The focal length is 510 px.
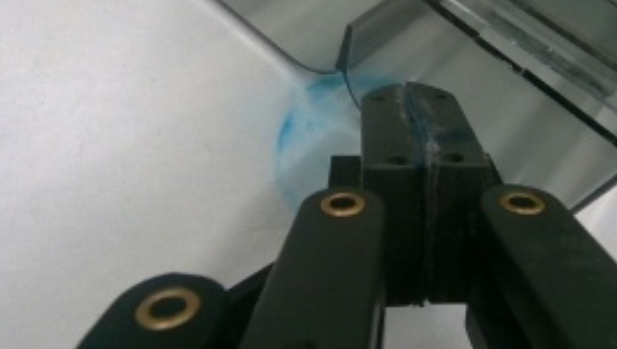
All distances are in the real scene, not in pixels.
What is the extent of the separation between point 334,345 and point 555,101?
115 millimetres

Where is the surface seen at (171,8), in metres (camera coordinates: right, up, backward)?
(-0.036, 0.045, -0.141)

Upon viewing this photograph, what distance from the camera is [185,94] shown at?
0.128 meters

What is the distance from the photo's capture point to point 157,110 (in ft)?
0.411

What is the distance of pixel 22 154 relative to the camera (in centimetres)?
11.7

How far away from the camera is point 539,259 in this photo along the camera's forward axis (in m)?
0.059

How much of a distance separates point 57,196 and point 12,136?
1.9cm

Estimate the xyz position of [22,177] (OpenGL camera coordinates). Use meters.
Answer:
(-0.059, -0.001, -0.115)

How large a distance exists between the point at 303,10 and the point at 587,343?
0.398 feet

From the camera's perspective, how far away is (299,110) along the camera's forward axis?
0.129m

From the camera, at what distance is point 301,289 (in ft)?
0.201

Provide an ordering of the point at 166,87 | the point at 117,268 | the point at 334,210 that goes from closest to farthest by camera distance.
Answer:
the point at 334,210 < the point at 117,268 < the point at 166,87

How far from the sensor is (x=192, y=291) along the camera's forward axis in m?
0.067

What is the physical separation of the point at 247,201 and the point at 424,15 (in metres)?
0.080

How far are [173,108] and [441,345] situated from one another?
82mm

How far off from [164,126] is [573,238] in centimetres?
9.4

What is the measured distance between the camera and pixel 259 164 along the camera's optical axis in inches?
4.77

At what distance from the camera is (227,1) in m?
0.143

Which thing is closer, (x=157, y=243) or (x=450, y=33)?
(x=157, y=243)

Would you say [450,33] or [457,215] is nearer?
[457,215]

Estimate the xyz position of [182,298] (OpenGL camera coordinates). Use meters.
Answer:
(-0.015, -0.016, -0.066)

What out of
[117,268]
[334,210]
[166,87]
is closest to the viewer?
[334,210]

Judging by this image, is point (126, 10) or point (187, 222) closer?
point (187, 222)
